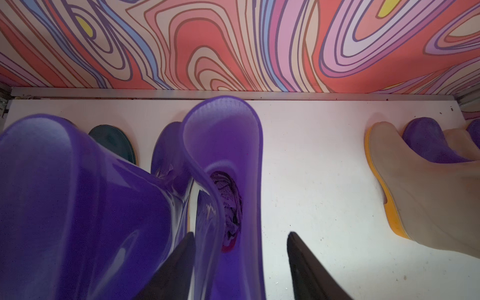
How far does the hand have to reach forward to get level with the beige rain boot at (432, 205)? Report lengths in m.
0.155 m.
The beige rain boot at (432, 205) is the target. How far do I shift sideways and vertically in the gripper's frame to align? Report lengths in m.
0.334 m right, then 0.129 m down.
